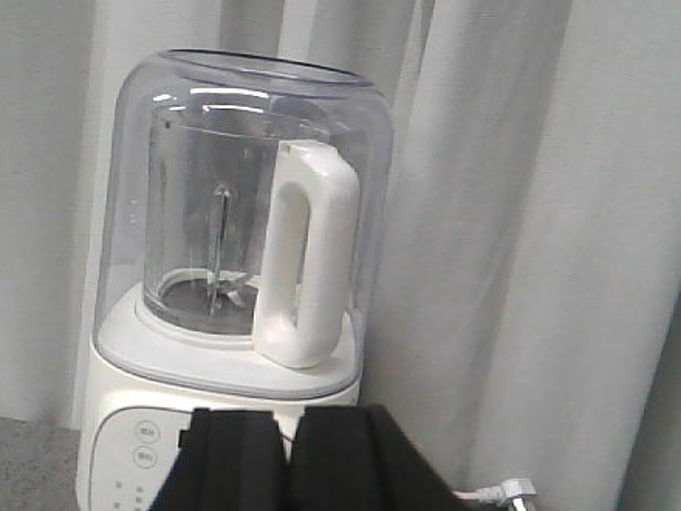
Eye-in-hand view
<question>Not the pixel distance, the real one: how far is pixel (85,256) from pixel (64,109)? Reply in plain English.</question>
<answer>About 5.2 in apart.</answer>
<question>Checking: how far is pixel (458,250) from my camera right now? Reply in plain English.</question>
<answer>It's about 25.9 in away.</answer>
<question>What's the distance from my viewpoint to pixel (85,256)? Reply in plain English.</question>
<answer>Maybe 27.0 in.</answer>
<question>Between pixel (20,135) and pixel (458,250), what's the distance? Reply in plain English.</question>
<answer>Just about 15.2 in.</answer>
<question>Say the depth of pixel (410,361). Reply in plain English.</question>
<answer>Maybe 26.8 in.</answer>
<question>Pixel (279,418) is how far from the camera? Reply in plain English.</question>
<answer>Pixel (279,418) sits about 19.3 in away.</answer>
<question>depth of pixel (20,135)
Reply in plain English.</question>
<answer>25.2 in or so.</answer>
